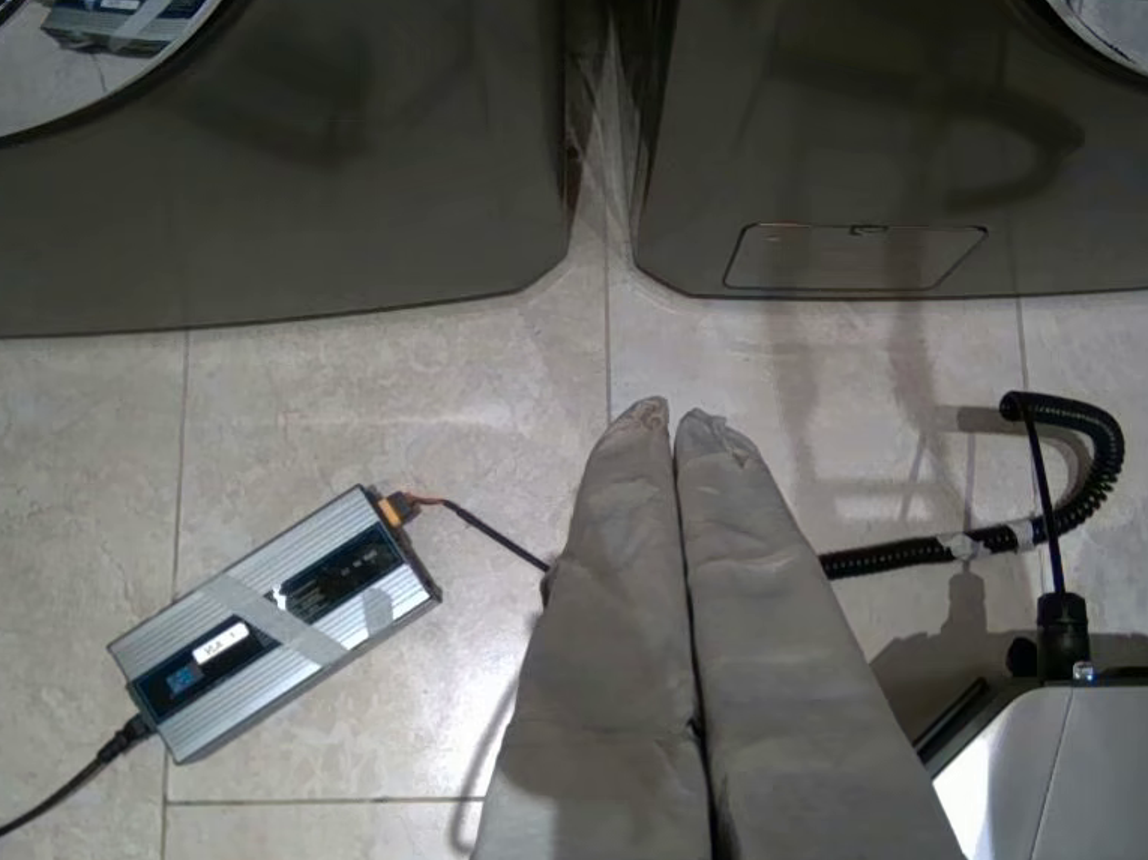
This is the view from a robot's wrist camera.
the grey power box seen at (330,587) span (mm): 218
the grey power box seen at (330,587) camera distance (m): 0.700
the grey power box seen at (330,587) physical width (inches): 4.0
